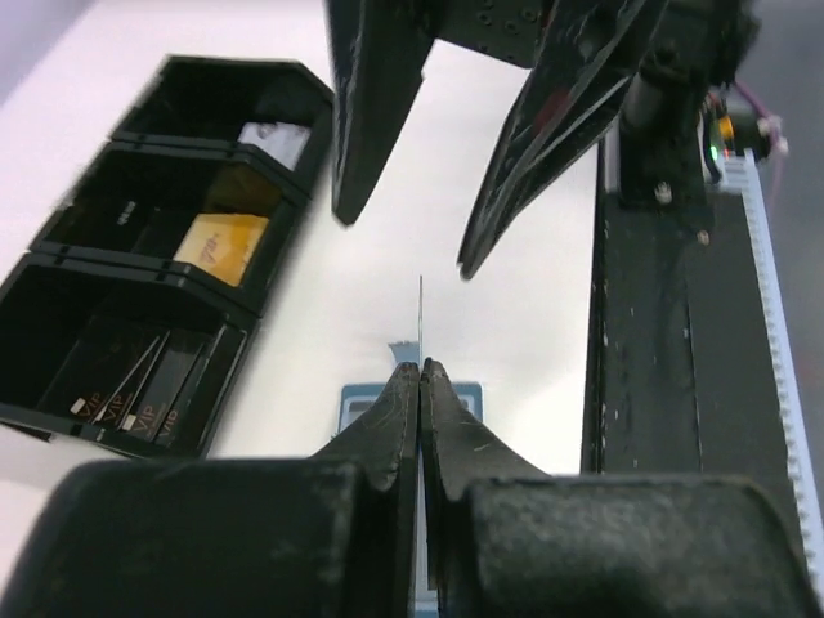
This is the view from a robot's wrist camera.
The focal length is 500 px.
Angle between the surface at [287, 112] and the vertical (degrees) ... 5°
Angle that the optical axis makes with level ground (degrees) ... 58°
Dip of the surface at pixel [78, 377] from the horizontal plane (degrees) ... 7°
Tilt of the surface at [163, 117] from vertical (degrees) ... 7°
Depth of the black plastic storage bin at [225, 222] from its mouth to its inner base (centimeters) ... 7 cm
